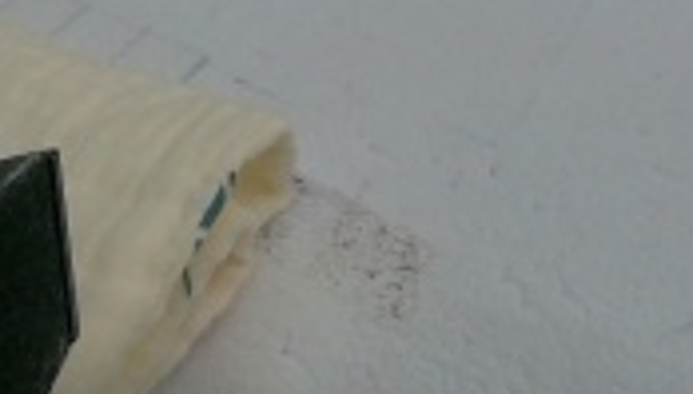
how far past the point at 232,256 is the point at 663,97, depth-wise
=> 0.038 meters.
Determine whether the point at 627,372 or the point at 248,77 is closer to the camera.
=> The point at 627,372.
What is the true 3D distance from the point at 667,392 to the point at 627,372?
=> 0.008 meters.
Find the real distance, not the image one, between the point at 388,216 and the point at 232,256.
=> 0.035 meters.
